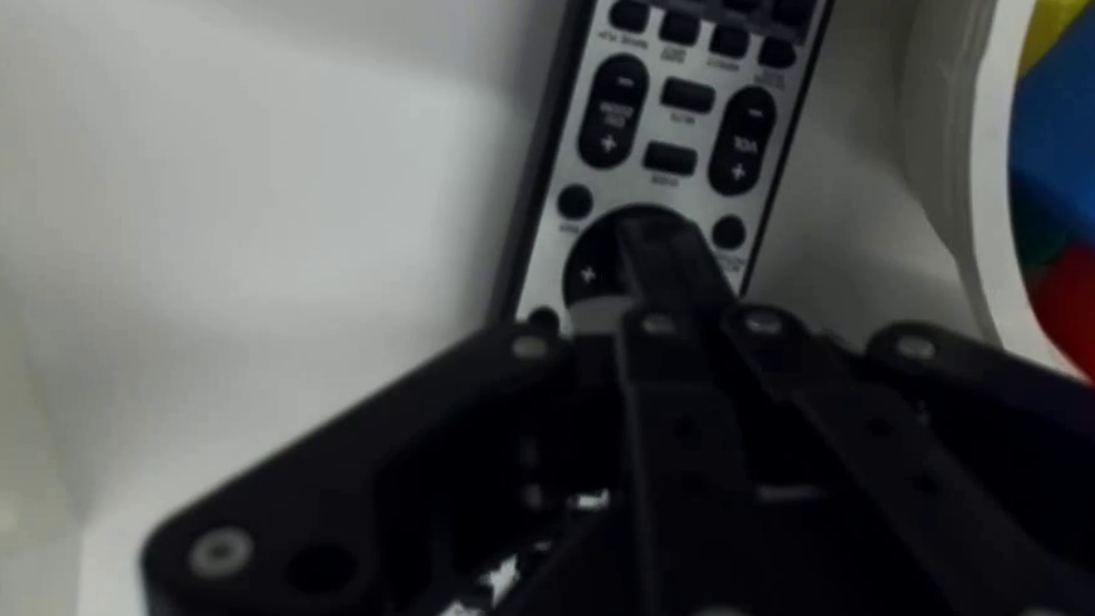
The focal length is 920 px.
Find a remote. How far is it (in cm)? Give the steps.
Position in the image: (709, 73)
Edge pixels: (567, 14), (810, 75)
Apparent span = sqrt((810 - 567)^2 + (75 - 14)^2) = 251 px
Real span: about 5.0 cm
Depth = focal length * real span / apparent span = 920 * 5.0 / 251 = 18.3 cm
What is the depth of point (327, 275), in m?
0.19
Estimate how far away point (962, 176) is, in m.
0.15
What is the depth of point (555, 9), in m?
0.19
